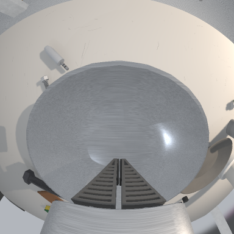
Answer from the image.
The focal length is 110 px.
1. Estimate depth: the cap. Report lengths in millimeters.
185 mm
2. Across and up/down, how far is the cap from where the TCP is pointing in millimeters?
right by 183 mm, then down by 187 mm
3. Relative to the hand, does the cylinder fall on the left or right?
right
